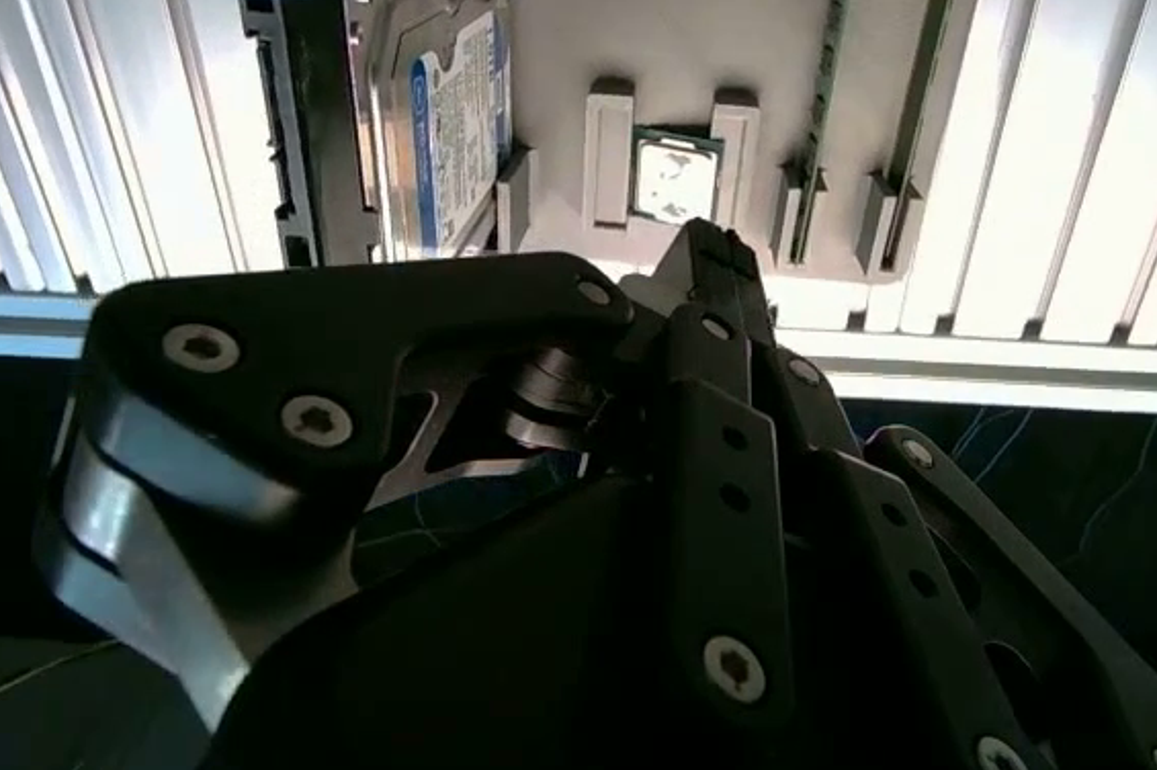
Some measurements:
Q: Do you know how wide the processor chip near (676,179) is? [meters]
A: about 0.033 m
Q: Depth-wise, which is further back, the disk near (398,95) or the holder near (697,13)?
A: the holder
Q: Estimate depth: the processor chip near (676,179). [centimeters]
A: about 32.0 cm
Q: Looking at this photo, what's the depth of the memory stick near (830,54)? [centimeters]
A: about 28.5 cm
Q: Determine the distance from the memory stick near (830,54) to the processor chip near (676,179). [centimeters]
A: about 7.4 cm
